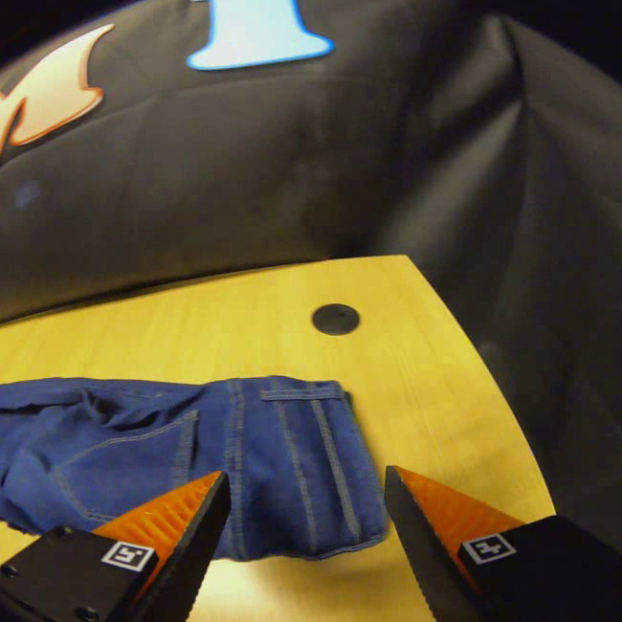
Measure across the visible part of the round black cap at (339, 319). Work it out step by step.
Physical size: about 5.3 cm
Endpoints: (312, 319), (360, 319)
Size in the image = 360 - 312 = 48 px
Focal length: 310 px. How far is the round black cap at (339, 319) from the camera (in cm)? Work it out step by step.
Depth = focal length * physical size / size in the image = 310 * 5.3 / 48 = 34.2 cm
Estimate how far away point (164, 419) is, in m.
0.228
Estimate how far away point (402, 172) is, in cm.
33.9
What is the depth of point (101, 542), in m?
0.062
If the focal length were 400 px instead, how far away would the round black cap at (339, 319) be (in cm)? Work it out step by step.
Depth = focal length * physical size / size in the image = 400 * 5.3 / 48 = 44.2 cm
